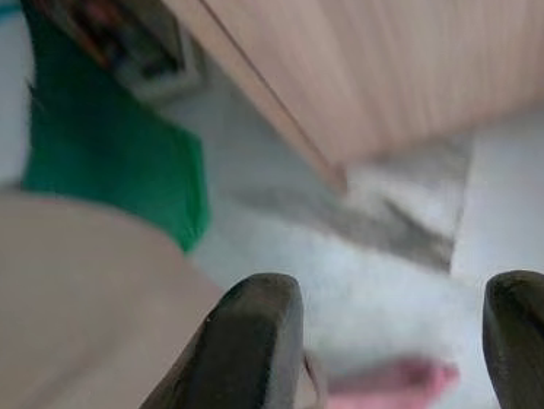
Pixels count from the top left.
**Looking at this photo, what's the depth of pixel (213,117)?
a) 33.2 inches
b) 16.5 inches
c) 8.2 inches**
a

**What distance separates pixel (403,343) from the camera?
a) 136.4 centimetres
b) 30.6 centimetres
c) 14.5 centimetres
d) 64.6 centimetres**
d

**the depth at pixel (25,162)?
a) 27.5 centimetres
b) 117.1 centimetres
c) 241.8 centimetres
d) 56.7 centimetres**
d

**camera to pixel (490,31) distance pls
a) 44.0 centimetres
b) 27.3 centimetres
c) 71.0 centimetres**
a

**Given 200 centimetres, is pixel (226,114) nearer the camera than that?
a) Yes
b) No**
a

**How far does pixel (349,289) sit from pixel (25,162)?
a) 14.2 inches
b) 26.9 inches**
a

